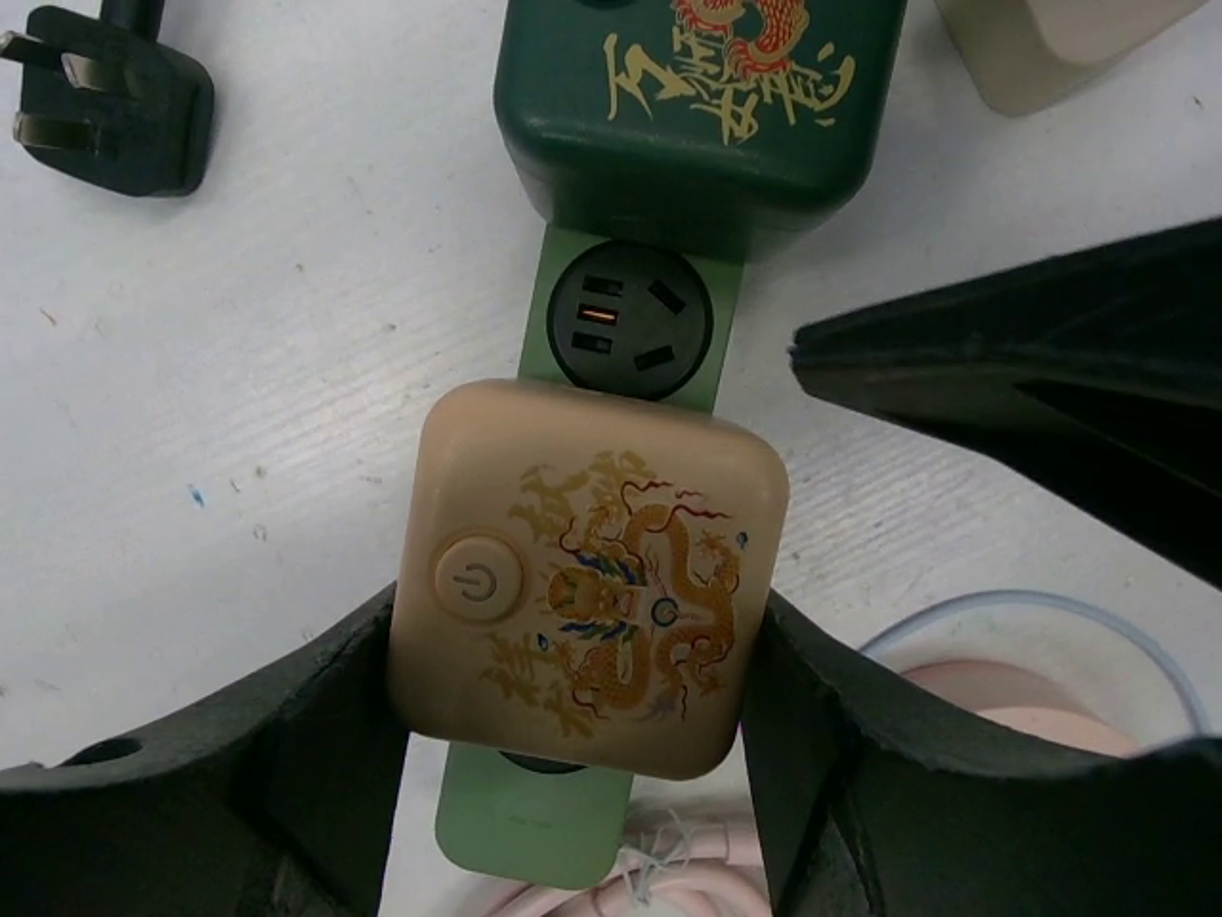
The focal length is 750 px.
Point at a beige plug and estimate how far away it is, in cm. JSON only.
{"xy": [589, 574], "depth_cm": 11.1}
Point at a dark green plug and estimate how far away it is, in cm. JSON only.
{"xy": [697, 96], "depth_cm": 10.6}
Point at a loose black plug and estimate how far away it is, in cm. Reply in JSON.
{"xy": [104, 96], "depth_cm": 16.8}
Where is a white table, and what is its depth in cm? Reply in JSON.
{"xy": [287, 421], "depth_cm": 19.7}
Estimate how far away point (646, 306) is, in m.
0.154
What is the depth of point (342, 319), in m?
0.195
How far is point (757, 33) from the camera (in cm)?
10.4
